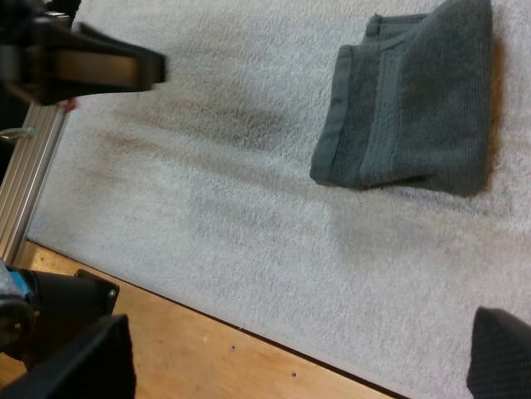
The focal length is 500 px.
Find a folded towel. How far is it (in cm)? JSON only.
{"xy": [415, 109], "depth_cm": 39.9}
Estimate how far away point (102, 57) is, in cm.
36.3
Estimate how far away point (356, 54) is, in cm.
43.8
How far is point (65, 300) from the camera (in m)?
0.54
